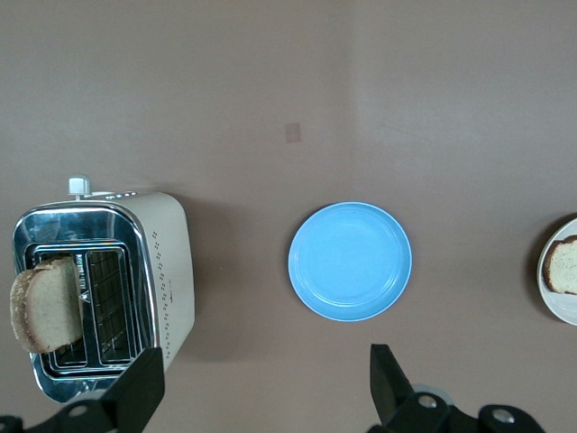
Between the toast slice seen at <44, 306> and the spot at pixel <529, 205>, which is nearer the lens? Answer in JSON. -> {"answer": "toast slice seen at <44, 306>"}
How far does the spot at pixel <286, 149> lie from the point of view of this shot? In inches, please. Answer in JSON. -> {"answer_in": 21.7}
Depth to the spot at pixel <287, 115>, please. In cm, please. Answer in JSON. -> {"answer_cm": 54.3}
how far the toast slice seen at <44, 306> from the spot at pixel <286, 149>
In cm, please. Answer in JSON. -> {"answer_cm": 37.4}
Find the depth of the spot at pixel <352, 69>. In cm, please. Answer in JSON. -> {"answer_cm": 53.3}
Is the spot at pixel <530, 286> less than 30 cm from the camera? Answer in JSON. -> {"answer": false}
